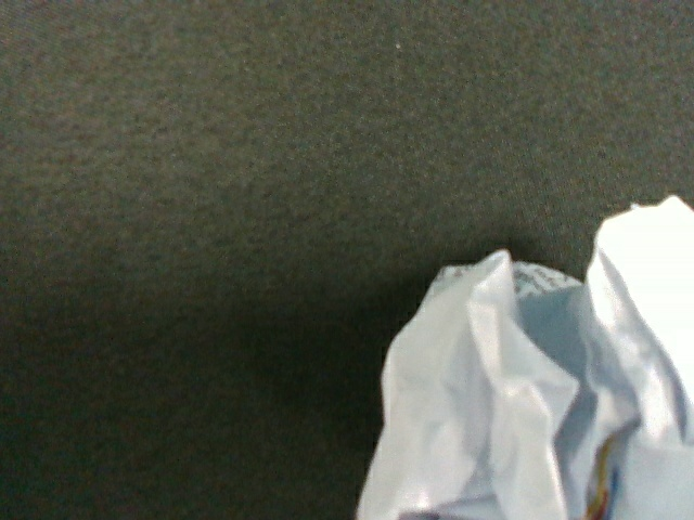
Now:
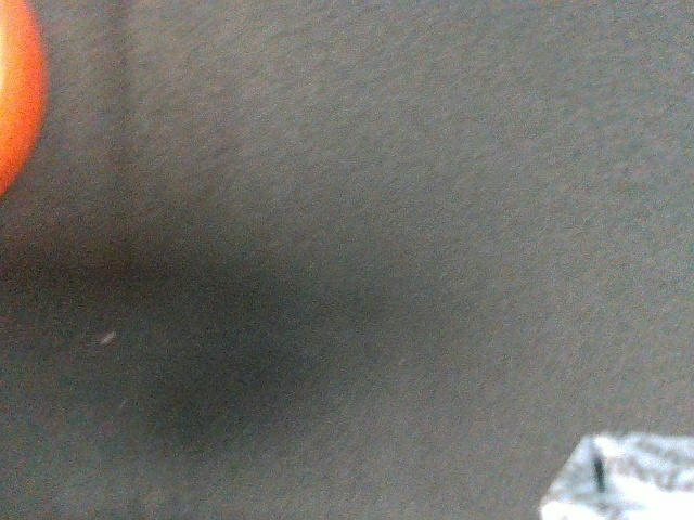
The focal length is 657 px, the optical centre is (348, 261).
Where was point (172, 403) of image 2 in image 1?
out of view
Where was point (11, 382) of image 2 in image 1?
out of view
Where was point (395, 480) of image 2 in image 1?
out of view
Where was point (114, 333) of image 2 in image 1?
out of view
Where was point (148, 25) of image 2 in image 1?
out of view
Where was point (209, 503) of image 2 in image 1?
out of view
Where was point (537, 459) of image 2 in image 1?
out of view
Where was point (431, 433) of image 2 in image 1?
out of view
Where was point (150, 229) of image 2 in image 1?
out of view
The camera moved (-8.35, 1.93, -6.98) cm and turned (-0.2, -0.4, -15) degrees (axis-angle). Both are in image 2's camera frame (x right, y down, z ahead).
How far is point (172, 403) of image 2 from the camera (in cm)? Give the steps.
Same point in image 1: out of view, so can't triangulate
Depth: about 19.4 cm
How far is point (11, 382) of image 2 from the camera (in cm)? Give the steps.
Same point in image 1: out of view, so can't triangulate
Depth: about 19.4 cm
